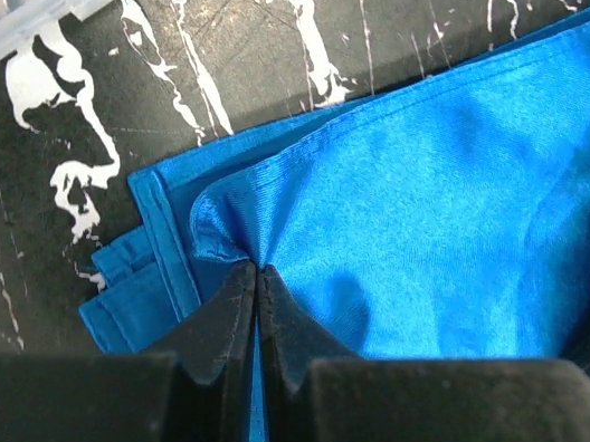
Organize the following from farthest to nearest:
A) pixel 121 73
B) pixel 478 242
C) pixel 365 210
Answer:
pixel 478 242, pixel 365 210, pixel 121 73

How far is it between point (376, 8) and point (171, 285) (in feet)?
0.352

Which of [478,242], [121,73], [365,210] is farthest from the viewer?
[478,242]

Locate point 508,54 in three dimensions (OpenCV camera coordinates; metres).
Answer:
(0.071, -0.056, 0.164)

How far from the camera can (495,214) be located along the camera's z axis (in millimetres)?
184

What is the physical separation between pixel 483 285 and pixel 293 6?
0.126 meters

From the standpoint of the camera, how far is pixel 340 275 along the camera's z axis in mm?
167

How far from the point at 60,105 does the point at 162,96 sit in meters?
0.028

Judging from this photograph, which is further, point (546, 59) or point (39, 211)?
point (546, 59)

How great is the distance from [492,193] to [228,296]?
4.51 inches

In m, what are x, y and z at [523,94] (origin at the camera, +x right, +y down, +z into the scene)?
(0.079, -0.044, 0.171)

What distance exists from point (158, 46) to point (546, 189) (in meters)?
0.151

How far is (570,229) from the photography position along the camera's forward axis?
0.657 ft

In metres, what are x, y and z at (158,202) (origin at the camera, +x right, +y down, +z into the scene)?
(-0.041, -0.005, 0.140)

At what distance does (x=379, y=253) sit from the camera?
0.171m

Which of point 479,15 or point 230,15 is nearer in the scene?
point 230,15

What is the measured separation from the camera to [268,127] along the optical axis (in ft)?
0.485

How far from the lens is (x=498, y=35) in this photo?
17.0 centimetres

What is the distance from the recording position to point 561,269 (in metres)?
0.205

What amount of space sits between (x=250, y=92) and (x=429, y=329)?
113mm

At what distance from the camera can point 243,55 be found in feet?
0.462

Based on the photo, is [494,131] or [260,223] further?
[494,131]

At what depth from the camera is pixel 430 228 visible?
0.576 feet
